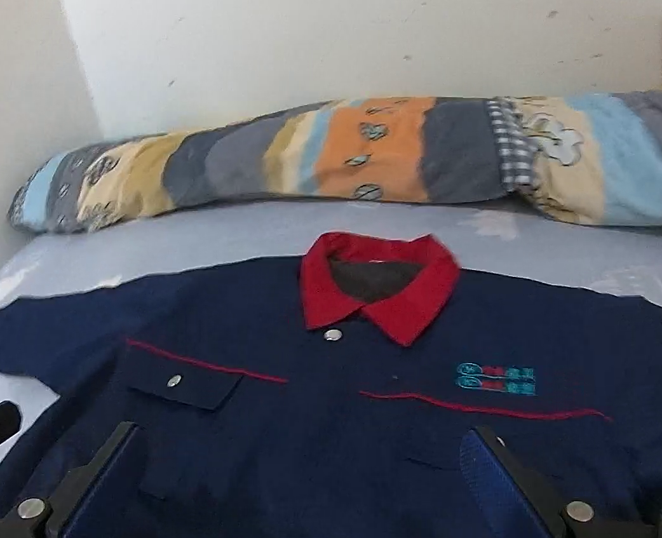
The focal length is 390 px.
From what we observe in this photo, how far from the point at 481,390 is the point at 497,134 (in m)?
0.37

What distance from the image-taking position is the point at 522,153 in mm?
476

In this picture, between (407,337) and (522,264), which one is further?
(522,264)

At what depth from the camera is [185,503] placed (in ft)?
0.73

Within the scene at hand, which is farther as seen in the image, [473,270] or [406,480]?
[473,270]

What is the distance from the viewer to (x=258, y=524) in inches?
8.20

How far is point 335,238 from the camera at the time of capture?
0.49m

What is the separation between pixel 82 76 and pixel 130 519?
4.888 ft

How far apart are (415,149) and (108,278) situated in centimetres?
52.7

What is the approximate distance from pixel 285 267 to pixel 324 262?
4.8cm

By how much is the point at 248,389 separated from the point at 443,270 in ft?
0.74

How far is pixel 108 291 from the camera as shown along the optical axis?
0.52m

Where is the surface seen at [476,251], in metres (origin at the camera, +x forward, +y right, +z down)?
(0.469, 0.183, -0.025)

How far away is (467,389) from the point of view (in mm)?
284

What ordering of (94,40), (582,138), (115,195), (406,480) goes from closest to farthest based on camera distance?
(406,480) < (582,138) < (115,195) < (94,40)

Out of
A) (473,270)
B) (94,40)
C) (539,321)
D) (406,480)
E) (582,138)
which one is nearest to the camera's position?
(406,480)

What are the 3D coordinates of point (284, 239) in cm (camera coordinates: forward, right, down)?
(56.4, -6.6, -4.3)

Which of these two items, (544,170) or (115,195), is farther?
(115,195)

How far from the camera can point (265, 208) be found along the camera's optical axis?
0.68 metres

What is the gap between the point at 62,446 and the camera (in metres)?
0.27

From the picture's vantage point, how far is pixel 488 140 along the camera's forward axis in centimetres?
49.6

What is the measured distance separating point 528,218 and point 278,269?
1.204ft

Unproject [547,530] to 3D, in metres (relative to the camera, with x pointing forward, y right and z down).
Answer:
(0.058, 0.047, 0.052)
